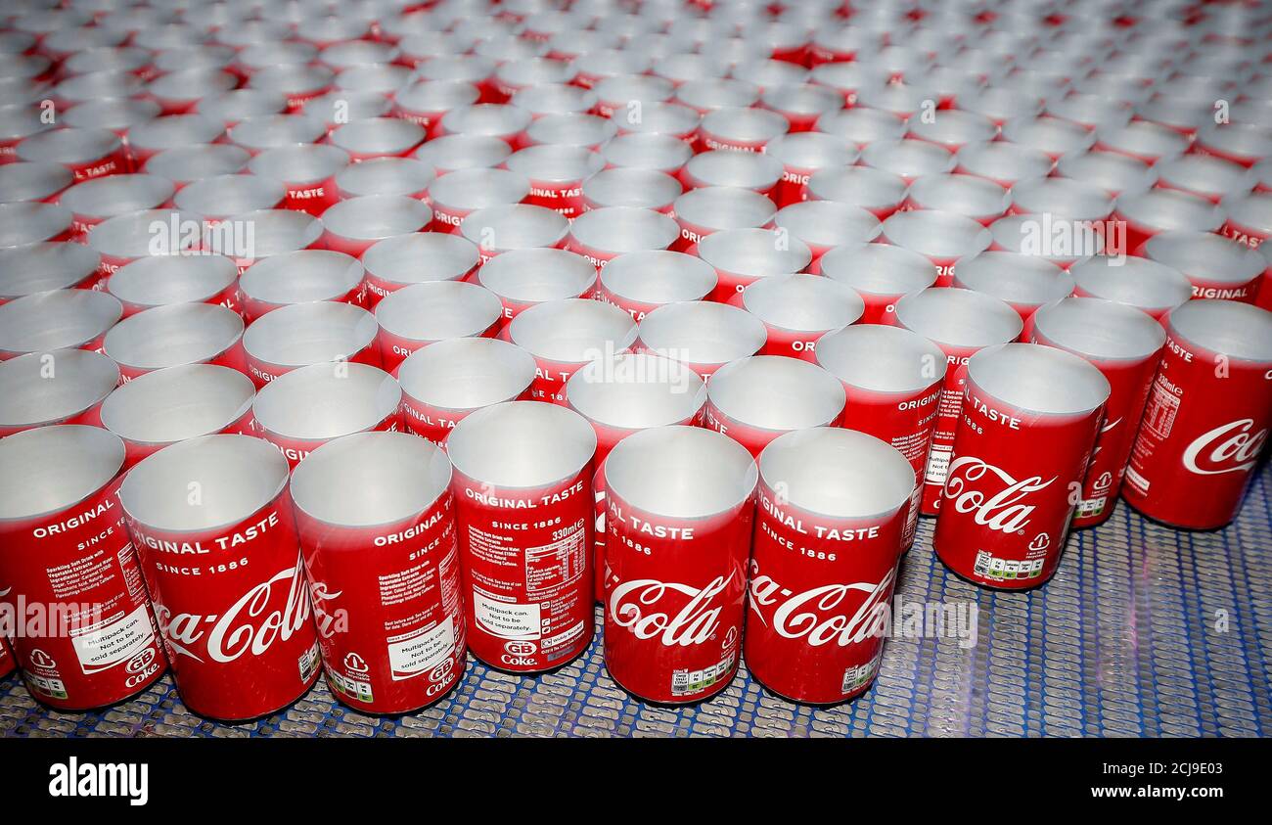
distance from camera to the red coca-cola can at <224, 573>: 50 centimeters
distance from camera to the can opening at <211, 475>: 55 centimeters
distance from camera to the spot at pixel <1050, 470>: 58 centimeters
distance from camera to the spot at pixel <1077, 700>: 57 centimeters
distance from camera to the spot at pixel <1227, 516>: 67 centimeters
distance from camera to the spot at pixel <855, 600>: 52 centimeters
